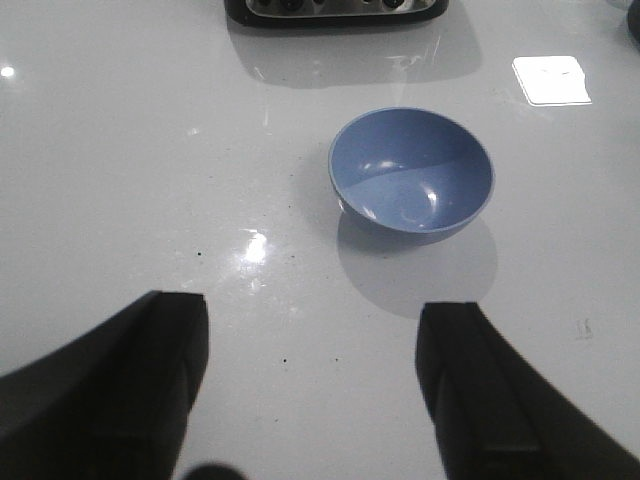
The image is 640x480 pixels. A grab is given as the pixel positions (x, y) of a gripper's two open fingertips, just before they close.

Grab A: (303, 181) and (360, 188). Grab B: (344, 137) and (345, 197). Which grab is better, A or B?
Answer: A

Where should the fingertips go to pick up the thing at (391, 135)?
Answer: [[428, 190], [510, 188]]

